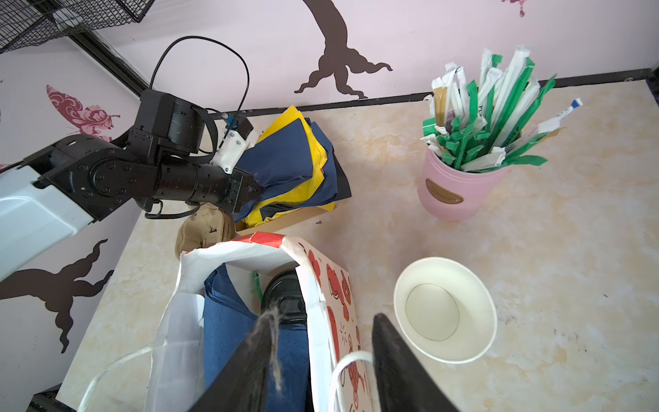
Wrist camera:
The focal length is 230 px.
Scanning the image from left to right, would you reach the cup seen at x=444, y=309 after or before the gripper?
after
As seen from the camera, a string stretched from the gripper to the cup seen at x=444, y=309 would run in which direction, right or left?
right
If the pink tub seen at x=454, y=192 swapped spots with whatever lies at the centre of the frame, would the centre item head left or right?
right
